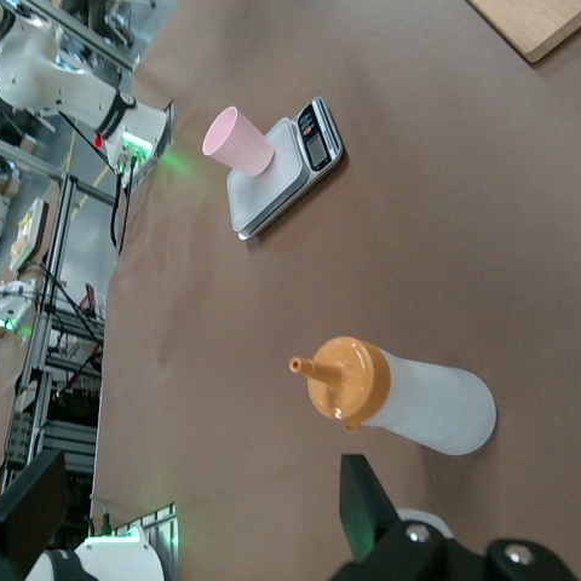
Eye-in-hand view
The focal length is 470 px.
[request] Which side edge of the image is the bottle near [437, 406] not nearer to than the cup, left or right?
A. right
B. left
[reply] B. left
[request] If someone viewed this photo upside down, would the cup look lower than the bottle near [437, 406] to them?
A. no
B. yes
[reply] B. yes
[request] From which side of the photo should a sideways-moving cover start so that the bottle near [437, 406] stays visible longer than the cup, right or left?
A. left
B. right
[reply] A. left
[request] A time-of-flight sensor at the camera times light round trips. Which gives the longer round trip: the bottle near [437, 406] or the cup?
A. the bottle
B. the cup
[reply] B. the cup
